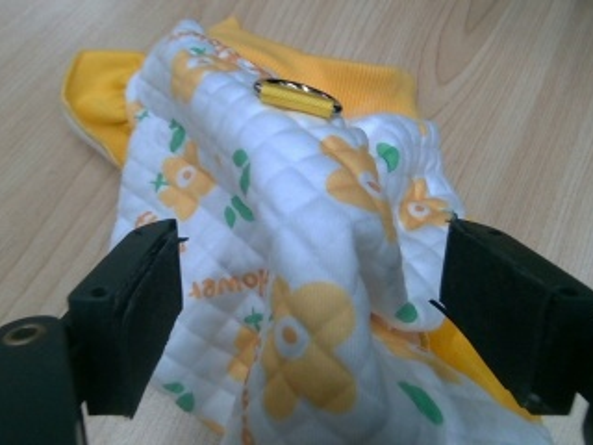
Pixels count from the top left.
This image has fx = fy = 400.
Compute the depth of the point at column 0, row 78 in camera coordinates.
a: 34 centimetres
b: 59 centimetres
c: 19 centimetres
c
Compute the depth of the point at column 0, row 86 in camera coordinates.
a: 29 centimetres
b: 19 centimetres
b
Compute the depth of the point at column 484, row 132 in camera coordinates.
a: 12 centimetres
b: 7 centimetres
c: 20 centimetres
c
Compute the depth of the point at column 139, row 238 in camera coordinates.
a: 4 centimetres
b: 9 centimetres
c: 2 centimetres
b
